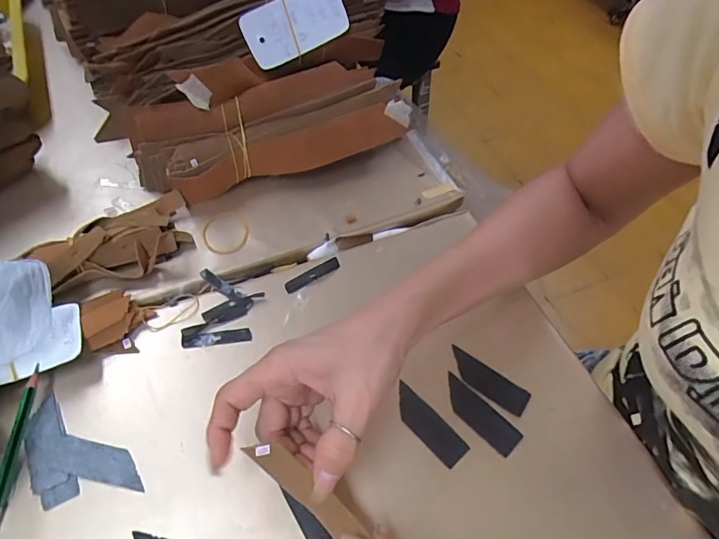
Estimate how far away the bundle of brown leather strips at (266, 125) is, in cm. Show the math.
Edges: (132, 151), (399, 84)
Actual size: about 27.1 cm
Size in pixels = sqrt((399 - 132)^2 + (151 - 84)^2) = 275 px
Focal length: about 480 px
Distance from the camera = focal length * actual size / size in pixels = 480 * 27.1 / 275 = 47.3 cm
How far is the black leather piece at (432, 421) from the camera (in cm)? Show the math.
Edges: (399, 383), (466, 453)
Actual size: about 6.9 cm
Size in pixels = sqrt((466 - 399)^2 + (453 - 383)^2) = 97 px
Distance from the camera = focal length * actual size / size in pixels = 480 * 6.9 / 97 = 34.1 cm
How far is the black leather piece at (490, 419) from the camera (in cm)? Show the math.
Edges: (448, 377), (519, 443)
Actual size: about 7.1 cm
Size in pixels = sqrt((519 - 448)^2 + (443 - 377)^2) = 97 px
Distance from the camera = focal length * actual size / size in pixels = 480 * 7.1 / 97 = 35.1 cm
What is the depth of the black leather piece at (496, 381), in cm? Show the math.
Edges: (451, 347), (530, 398)
Actual size: about 7.2 cm
Size in pixels = sqrt((530 - 451)^2 + (398 - 347)^2) = 94 px
Distance from the camera = focal length * actual size / size in pixels = 480 * 7.2 / 94 = 36.8 cm
